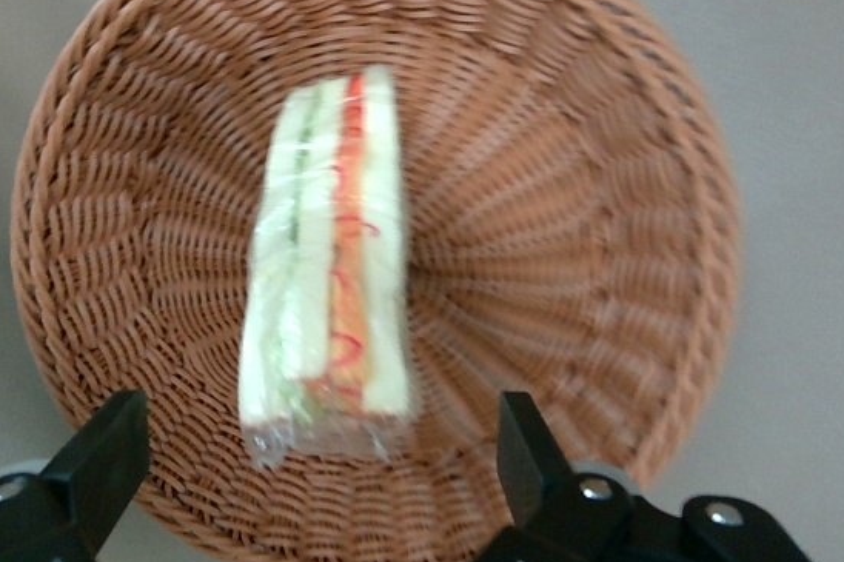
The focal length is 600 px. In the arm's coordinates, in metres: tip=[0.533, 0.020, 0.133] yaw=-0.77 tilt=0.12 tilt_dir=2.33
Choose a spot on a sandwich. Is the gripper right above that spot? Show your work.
Sandwich: pixel (330, 271)
Going straight down, the gripper lands at: (330, 395)
Gap right in the image ≈ -0.005 m
Gap up in the image ≈ 0.029 m
Image right, in the arm's axes = (cos(yaw), sin(yaw)) = (cos(-0.77), sin(-0.77)) = (0.718, -0.696)
Image up, in the arm's axes = (-sin(yaw), cos(yaw)) = (0.696, 0.718)
Move = gap right × image right + gap up × image up = -0.005 × (0.718, -0.696) + 0.029 × (0.696, 0.718) = (0.017, 0.024) m
New position = tip + move = (0.533, 0.020) + (0.017, 0.024) = (0.550, 0.044) m
Distance to move = √(0.017² + 0.024²) = 0.029 m
Lined up (within 0.02 m)? 0.029 ≥ 0.02, so no
